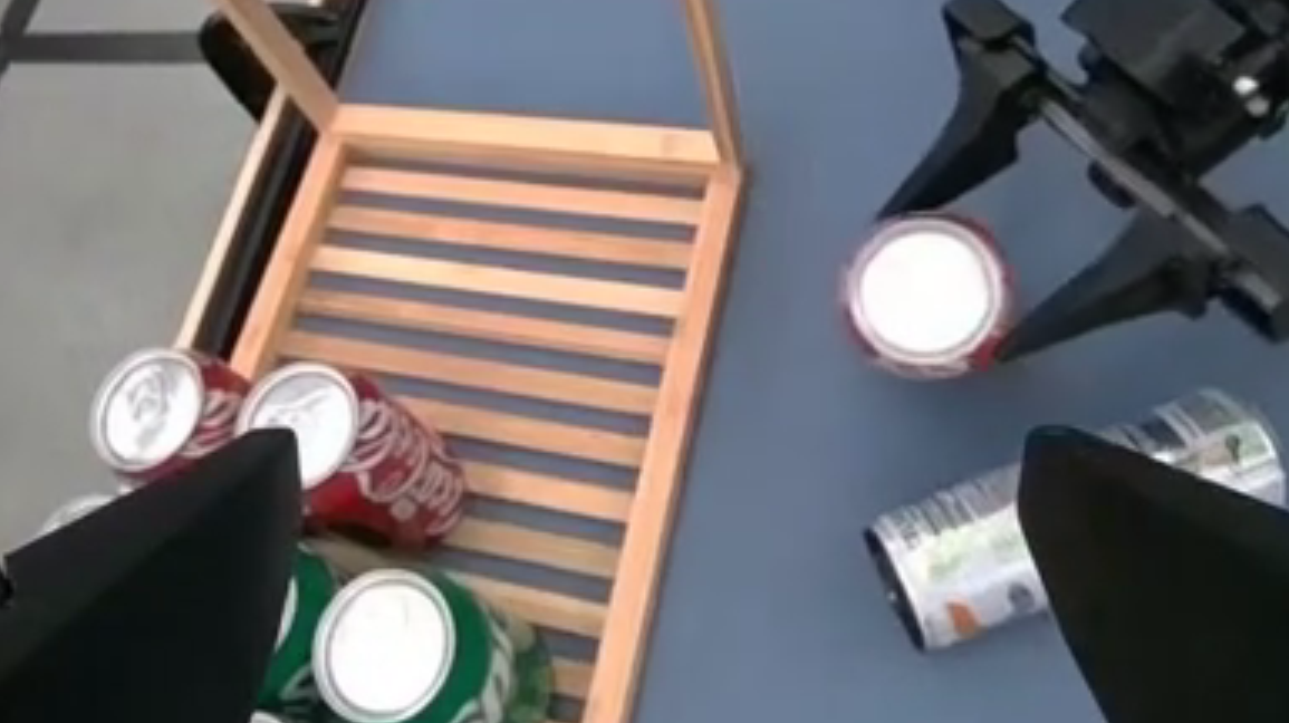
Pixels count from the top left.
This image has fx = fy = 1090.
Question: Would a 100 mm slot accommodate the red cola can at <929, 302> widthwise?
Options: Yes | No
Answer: Yes

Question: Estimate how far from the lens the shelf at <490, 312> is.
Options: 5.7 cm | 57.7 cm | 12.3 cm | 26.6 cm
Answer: 57.7 cm

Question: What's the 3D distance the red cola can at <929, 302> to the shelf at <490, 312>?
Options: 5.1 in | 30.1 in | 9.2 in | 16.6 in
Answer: 9.2 in

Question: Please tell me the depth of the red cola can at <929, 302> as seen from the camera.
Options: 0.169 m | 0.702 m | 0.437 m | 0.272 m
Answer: 0.437 m

